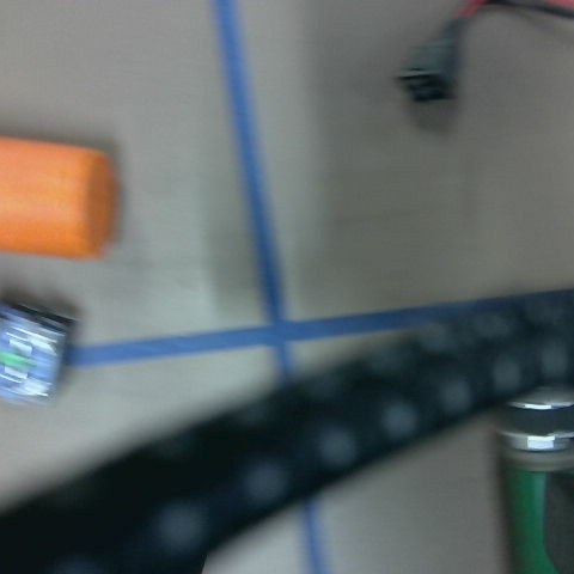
jaw tip to the orange cylinder near (19,196) distance (cm) = 16.4
